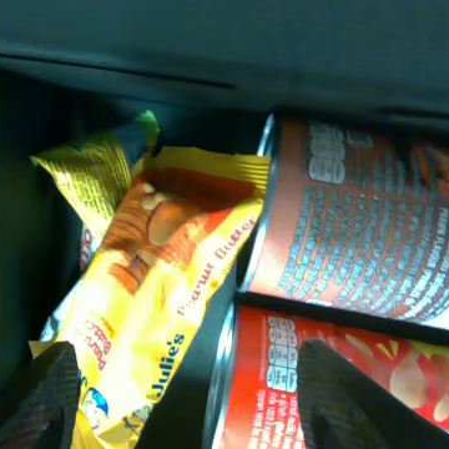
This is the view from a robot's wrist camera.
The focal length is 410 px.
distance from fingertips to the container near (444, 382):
10.8 centimetres
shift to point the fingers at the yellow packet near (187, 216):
0.2 centimetres right, then 1.7 centimetres up
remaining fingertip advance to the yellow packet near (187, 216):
5.3 centimetres
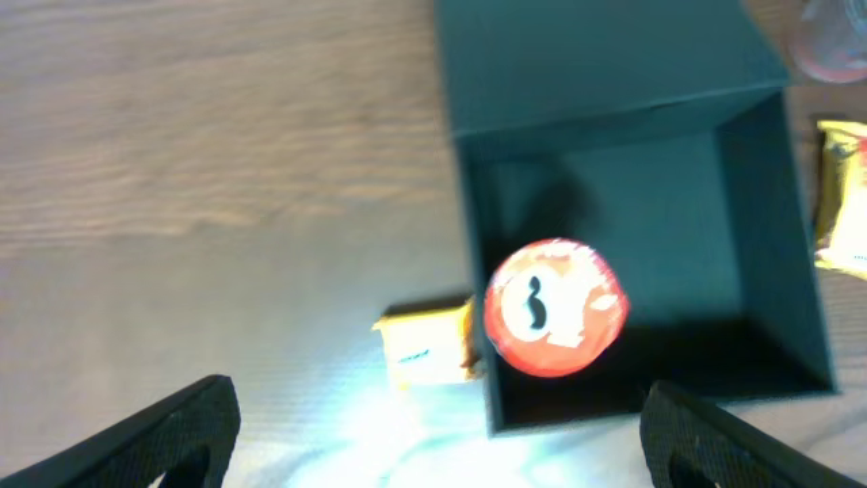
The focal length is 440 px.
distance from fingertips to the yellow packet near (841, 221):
33.9 centimetres
